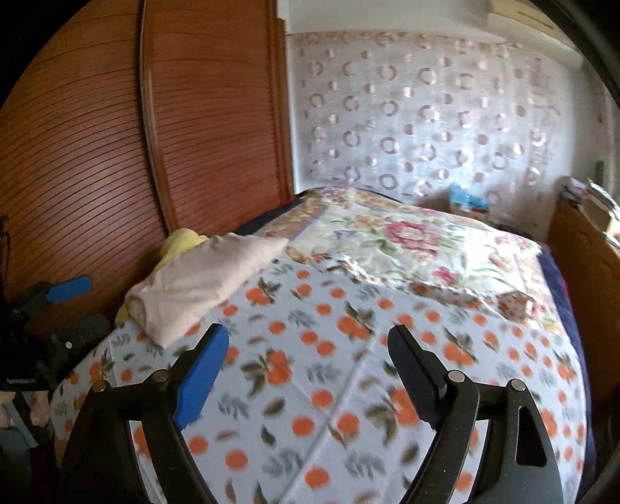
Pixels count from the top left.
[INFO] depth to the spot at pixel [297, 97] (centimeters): 174.9
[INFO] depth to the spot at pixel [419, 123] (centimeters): 142.6
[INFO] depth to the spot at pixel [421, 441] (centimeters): 14.3
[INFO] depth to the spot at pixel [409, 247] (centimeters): 88.0
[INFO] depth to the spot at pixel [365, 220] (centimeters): 107.6
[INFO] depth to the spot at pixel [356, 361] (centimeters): 22.0
